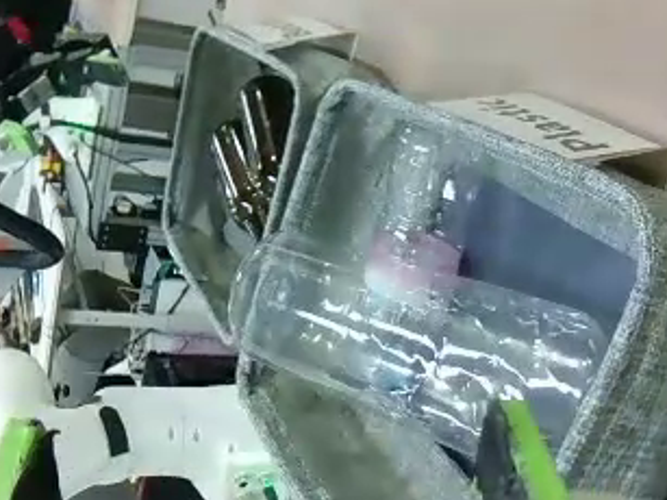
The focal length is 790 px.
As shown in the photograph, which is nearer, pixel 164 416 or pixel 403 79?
pixel 403 79

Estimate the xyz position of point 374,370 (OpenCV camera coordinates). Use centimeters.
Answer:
(2.8, 8.0, 52.2)

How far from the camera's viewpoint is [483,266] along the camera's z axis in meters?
0.464

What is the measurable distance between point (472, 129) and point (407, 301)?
0.180m

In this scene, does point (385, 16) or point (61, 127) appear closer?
point (385, 16)

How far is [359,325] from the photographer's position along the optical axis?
0.539 metres

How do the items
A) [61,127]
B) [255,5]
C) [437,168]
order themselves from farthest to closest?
[61,127] → [255,5] → [437,168]

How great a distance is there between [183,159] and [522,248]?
478 millimetres

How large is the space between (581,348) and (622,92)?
0.132 meters

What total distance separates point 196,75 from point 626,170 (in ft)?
1.755

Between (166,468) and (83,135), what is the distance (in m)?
1.476

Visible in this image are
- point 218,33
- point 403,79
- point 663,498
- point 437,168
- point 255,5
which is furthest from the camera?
point 255,5

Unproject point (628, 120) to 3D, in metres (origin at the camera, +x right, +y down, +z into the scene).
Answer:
(0.151, -0.064, 0.380)

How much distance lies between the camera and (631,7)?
1.239 ft

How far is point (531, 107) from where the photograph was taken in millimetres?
414

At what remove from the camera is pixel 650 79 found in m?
0.366

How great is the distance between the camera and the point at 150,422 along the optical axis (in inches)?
35.01

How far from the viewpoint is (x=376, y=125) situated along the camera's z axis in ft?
1.621

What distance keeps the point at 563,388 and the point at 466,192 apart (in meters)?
0.141

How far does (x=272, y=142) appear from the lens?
26.74 inches

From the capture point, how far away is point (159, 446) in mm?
893

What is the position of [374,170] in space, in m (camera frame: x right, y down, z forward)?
(0.027, -0.051, 0.511)

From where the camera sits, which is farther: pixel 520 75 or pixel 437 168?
pixel 437 168
